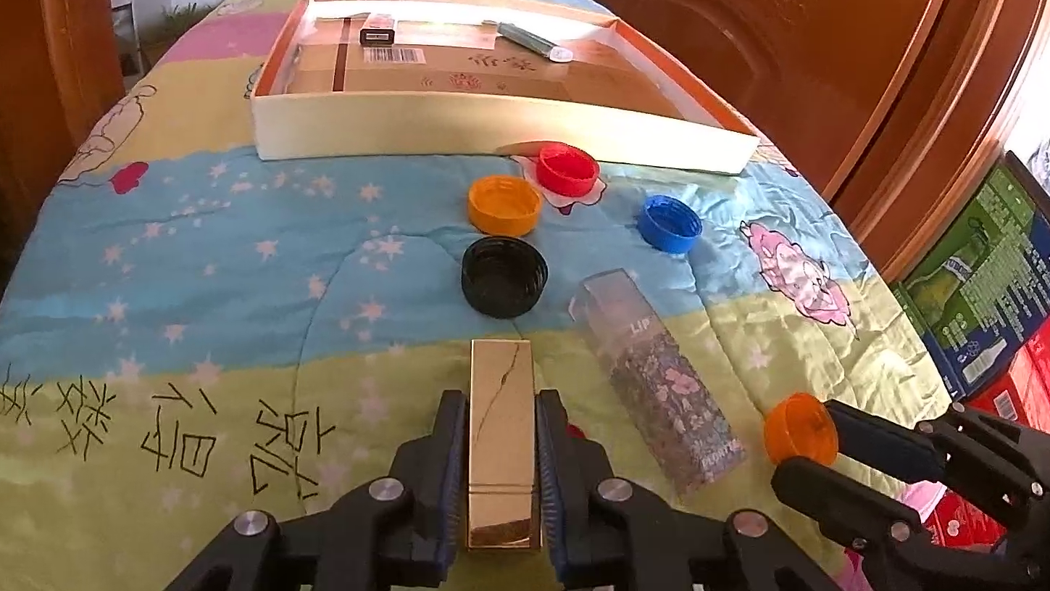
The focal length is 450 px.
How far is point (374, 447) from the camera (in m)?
0.12
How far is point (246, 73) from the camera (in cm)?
23.2
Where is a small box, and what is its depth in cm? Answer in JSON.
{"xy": [675, 412], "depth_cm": 12.2}
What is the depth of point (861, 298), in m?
0.23
